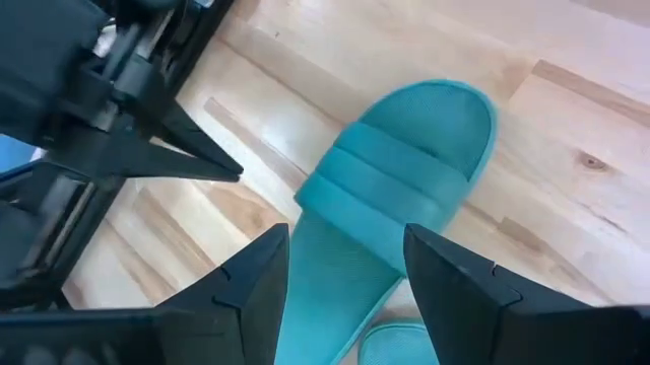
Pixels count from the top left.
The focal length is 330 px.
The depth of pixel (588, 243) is 21.8 centimeters.
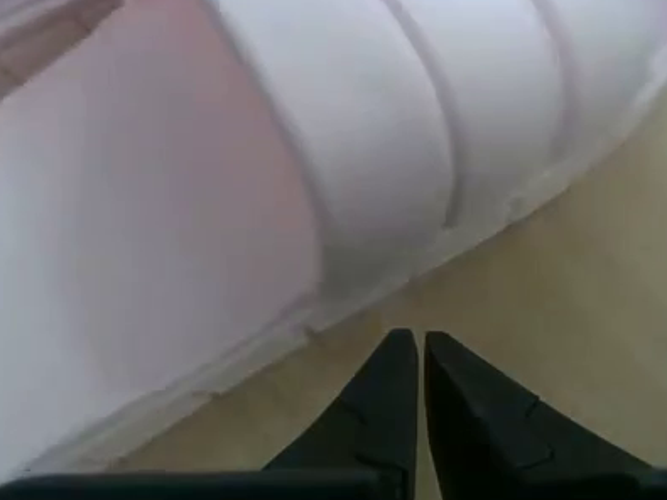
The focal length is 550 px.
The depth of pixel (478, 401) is 7.2 centimeters.
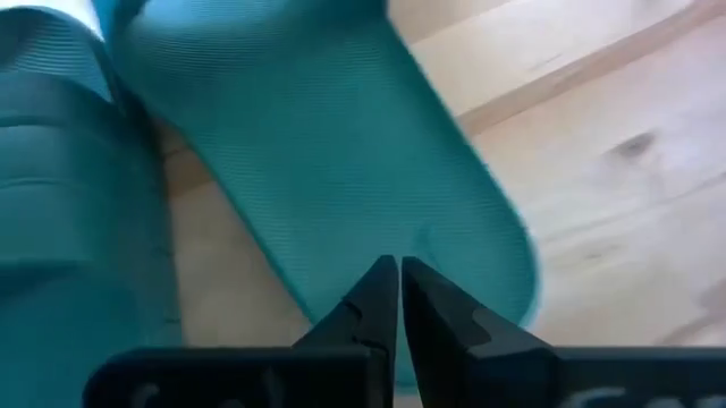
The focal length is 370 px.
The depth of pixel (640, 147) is 19.1 centimeters.
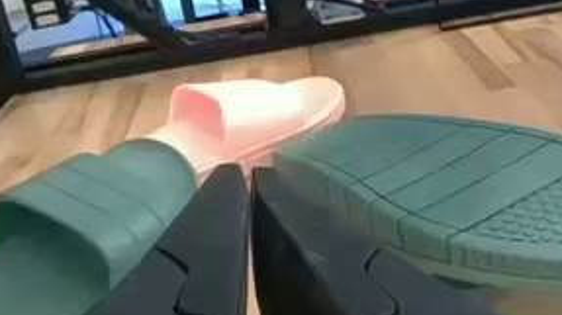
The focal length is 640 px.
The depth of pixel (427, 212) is 31.0 centimeters.
